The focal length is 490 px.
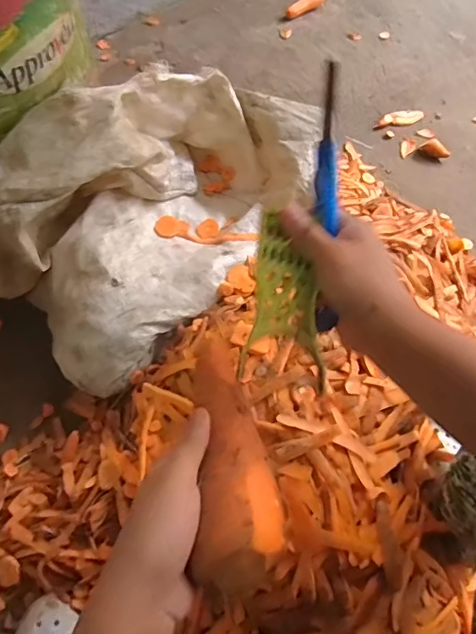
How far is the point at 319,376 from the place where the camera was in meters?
0.61

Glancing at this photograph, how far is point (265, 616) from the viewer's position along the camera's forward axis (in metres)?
0.57

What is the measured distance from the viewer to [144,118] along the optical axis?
2.631 ft

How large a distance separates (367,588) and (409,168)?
31.79 inches

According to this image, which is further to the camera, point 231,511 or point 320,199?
point 320,199

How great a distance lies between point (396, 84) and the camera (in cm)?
113.9

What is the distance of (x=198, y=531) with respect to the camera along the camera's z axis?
0.28 metres

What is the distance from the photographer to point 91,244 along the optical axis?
700 mm

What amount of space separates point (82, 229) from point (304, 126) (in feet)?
1.30

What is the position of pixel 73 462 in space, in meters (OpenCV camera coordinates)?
(-0.233, 0.204, 0.723)

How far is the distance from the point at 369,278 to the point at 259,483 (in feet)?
0.45

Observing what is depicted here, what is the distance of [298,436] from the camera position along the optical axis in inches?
22.31

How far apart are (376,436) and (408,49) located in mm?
1048

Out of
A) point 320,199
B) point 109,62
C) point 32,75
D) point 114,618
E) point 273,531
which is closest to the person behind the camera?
point 114,618

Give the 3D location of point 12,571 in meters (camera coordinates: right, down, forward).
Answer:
(-0.290, 0.324, 0.670)

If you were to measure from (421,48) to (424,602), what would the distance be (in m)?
1.20

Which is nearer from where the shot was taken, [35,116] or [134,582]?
[134,582]

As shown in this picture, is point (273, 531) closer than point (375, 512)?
Yes

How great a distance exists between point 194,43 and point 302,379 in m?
1.00

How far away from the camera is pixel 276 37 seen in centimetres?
120.4

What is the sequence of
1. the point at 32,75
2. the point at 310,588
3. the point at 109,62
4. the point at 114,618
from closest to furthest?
the point at 114,618, the point at 310,588, the point at 32,75, the point at 109,62

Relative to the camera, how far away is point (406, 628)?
539mm

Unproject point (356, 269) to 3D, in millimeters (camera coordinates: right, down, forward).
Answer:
(72, -30, 300)
